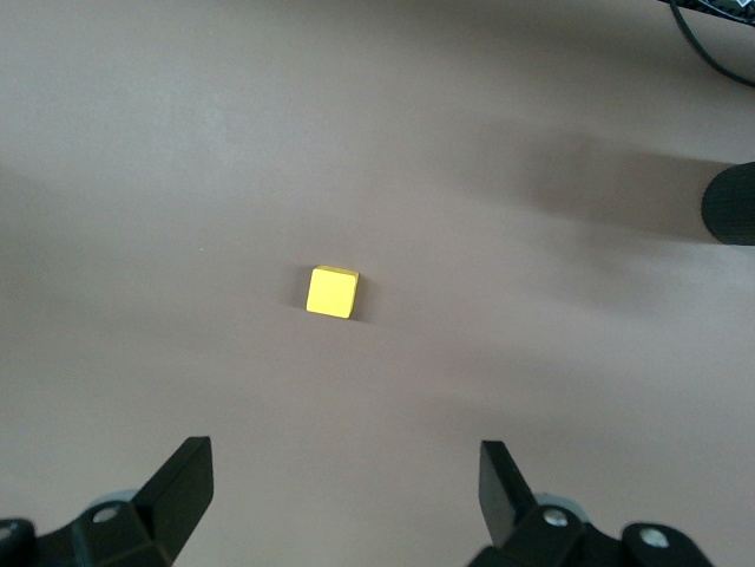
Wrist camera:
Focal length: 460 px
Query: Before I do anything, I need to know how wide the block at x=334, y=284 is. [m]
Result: Approx. 0.052 meters.
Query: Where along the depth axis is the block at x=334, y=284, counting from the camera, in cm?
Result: Approx. 51.7 centimeters.
